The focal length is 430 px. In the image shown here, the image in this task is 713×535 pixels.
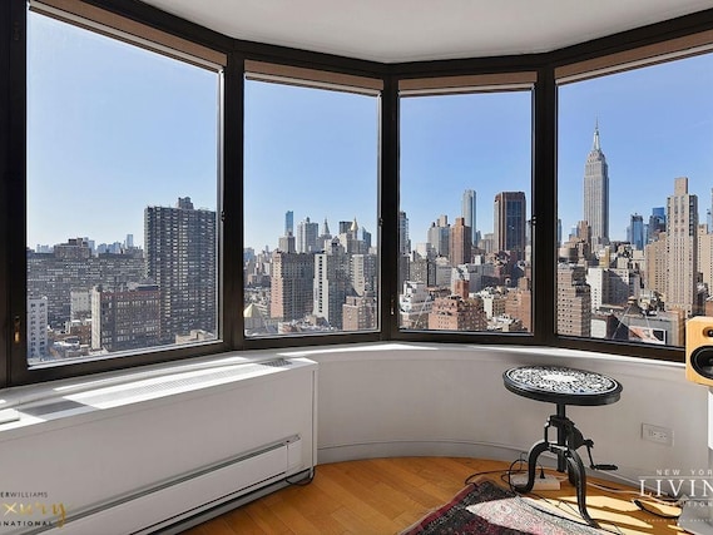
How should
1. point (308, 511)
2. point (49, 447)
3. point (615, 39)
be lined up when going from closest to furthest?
point (49, 447), point (308, 511), point (615, 39)

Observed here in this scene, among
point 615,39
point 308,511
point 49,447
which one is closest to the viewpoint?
point 49,447

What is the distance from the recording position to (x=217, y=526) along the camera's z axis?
6.50ft

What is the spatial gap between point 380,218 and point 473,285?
29.7 inches

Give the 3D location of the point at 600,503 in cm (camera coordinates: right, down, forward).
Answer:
(124, 120, 219)

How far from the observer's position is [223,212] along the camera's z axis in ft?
8.22

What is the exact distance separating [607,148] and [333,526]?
254 cm

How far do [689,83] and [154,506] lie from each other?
11.0ft

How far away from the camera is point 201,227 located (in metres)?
2.44

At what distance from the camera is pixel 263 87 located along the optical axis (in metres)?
2.63

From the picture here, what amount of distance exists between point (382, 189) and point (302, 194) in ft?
1.77

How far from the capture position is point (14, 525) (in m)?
1.46

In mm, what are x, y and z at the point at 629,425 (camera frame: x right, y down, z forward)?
(1470, 849, 2312)

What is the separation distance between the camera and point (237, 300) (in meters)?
2.54

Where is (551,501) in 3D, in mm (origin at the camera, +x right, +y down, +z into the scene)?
(994, 1191, 2181)

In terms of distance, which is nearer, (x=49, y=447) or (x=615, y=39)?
(x=49, y=447)

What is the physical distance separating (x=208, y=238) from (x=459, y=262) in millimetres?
1582

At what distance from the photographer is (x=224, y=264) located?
8.22 feet

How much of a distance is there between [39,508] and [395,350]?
1.80m

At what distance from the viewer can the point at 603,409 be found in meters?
2.38

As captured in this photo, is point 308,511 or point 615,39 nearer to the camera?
point 308,511

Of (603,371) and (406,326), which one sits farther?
(406,326)

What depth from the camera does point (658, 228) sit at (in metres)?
2.39
